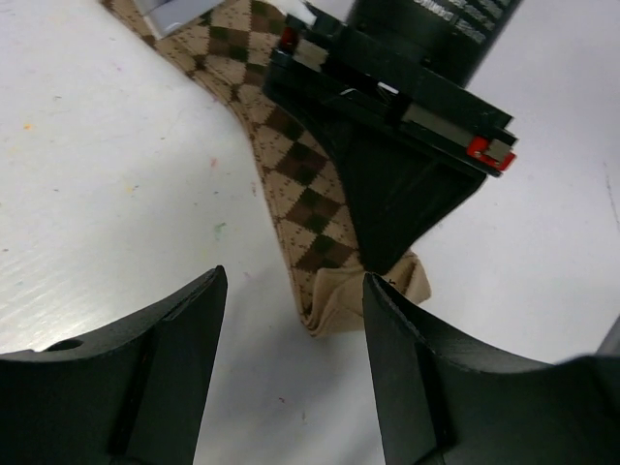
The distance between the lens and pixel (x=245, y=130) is 23 centimetres.
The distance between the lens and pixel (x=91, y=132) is 20 centimetres.
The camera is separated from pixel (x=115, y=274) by 18 centimetres.
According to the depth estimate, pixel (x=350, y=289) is 20 centimetres from the camera.
